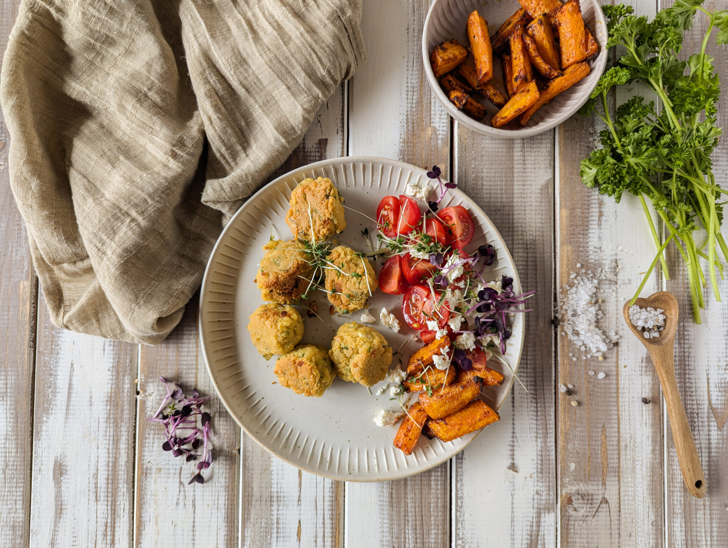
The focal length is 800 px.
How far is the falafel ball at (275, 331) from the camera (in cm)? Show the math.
Edge pixels: (247, 328), (304, 328)
Real span ≈ 4.4 cm
Span in pixels = 304 - 247 = 57 px
Depth = focal length × real span / span in pixels = 800 × 4.4 / 57 = 61.8 cm
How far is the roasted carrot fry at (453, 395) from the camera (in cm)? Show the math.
Edge pixels: (420, 403), (481, 385)
Real span ≈ 5.0 cm
Span in pixels = √((481 - 420)² + (403 - 385)²) = 64 px
Depth = focal length × real span / span in pixels = 800 × 5.0 / 64 = 62.5 cm
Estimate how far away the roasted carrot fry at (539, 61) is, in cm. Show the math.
Edge pixels: (521, 35), (556, 76)
Real span ≈ 4.2 cm
Span in pixels = √((556 - 521)² + (76 - 35)²) = 54 px
Depth = focal length × real span / span in pixels = 800 × 4.2 / 54 = 62.2 cm
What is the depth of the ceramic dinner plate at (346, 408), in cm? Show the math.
Edge pixels: (360, 156), (360, 482)
Real span ≈ 26.1 cm
Span in pixels = 482 - 156 = 326 px
Depth = focal length × real span / span in pixels = 800 × 26.1 / 326 = 64.0 cm
